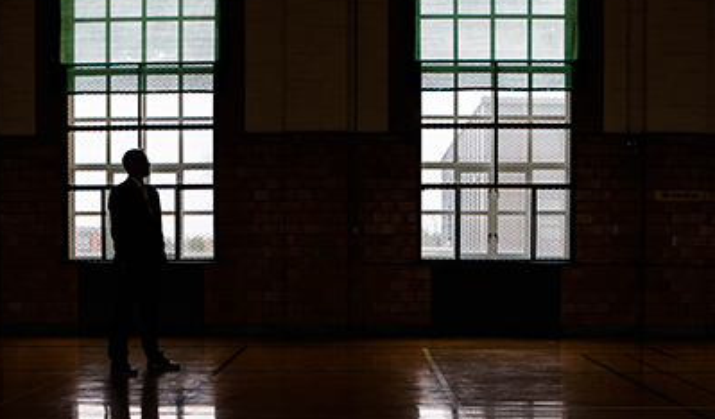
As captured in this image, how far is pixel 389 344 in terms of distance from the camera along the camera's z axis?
10.1m

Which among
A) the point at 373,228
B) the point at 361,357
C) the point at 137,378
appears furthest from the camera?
the point at 373,228

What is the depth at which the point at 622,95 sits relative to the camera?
11191mm

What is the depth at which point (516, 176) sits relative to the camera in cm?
1113

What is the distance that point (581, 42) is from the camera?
11.2 metres

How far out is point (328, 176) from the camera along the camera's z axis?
36.2 feet

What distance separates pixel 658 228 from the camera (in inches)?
437

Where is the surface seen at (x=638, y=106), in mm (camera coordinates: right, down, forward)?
(3512, -1272, 11181)

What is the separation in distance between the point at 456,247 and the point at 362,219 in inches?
48.8

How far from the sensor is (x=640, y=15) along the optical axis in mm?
11234

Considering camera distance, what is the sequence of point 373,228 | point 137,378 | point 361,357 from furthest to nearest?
point 373,228 > point 361,357 > point 137,378

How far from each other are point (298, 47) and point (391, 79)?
1236 millimetres

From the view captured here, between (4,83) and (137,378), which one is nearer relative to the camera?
(137,378)

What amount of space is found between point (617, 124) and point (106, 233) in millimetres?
6643

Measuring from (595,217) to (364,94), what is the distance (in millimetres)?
3290

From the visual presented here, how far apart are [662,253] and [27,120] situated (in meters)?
8.25

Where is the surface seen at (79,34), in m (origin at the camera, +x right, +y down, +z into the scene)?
(-3.59, -2.25, 11.30)

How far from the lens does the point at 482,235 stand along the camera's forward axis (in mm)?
11086

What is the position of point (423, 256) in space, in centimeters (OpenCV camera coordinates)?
(84, 61, 1108)

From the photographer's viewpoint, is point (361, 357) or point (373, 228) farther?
point (373, 228)

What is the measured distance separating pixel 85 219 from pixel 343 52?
3944 mm

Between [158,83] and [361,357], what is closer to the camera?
[361,357]

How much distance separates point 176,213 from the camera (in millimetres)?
11099
